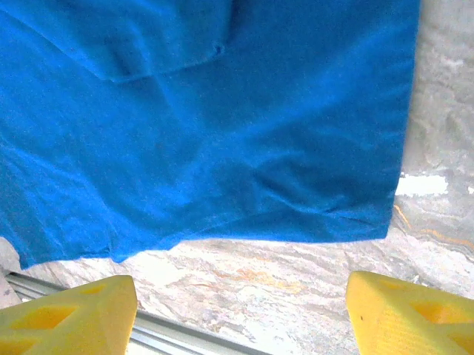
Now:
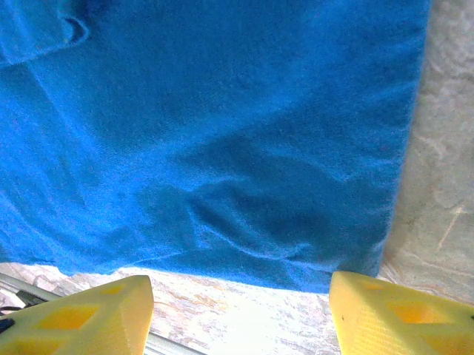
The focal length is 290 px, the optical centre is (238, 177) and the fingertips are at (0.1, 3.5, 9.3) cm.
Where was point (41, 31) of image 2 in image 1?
[189, 53]
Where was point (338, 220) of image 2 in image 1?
[364, 177]
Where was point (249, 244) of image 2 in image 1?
[300, 201]
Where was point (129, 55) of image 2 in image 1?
[236, 70]
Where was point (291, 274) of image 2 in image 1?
[328, 226]
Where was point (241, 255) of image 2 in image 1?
[290, 215]
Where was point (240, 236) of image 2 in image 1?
[293, 196]
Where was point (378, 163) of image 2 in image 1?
[390, 136]
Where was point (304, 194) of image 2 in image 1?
[340, 160]
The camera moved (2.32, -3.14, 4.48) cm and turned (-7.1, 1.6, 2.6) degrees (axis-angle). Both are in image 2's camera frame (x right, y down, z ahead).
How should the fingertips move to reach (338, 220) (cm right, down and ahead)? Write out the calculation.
In image 1: (364, 177)
Lens distortion: small
Corrected for the turn = (364, 177) rotated by (7.1, -1.6, -2.6) degrees = (355, 136)
Disparity in y = 136 − 220 = -84 px
Pixels from centre = 136 − 177 = -41 px
Depth = (focal length × move down − pixels from centre × move ahead) ÷ disparity = (290 × (-3.14) − (-41) × 4.48) ÷ (-84) = (-910.6 − (-183.68)) ÷ (-84) = -726.92 ÷ (-84) = 8.7 cm
Right of the camera = (x − centre x) × depth ÷ focal length = (338 − 238) × 8.7 ÷ 290 = 3.0 cm
Down from the camera = (y − centre y) × depth ÷ focal length = (220 − 177) × 8.7 ÷ 290 = 1.3 cm
Offset = (right, down, depth) − fingertips = (3.0, 1.3, 8.7) − (0.1, 3.5, 9.3) = (2.9, -2.2, -0.6) cm
Between the fingers? no
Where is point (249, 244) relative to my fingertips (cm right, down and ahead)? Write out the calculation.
In image 1: (300, 201)
Lens distortion: small
Corrected for the turn = (300, 201) rotated by (7.1, -1.6, -2.6) degrees = (292, 162)
Disparity in y = 162 − 244 = -82 px
Pixels from centre = 162 − 177 = -15 px
Depth = (focal length × move down − pixels from centre × move ahead) ÷ disparity = (290 × (-3.14) − (-15) × 4.48) ÷ (-82) = (-910.6 − (-67.2)) ÷ (-82) = -843.4 ÷ (-82) = 10.3 cm
Right of the camera = (x − centre x) × depth ÷ focal length = (249 − 238) × 10.3 ÷ 290 = 0.4 cm
Down from the camera = (y − centre y) × depth ÷ focal length = (244 − 177) × 10.3 ÷ 290 = 2.4 cm
Offset = (right, down, depth) − fingertips = (0.4, 2.4, 10.3) − (0.1, 3.5, 9.3) = (0.3, -1.1, 1.0) cm
Between the fingers? maybe
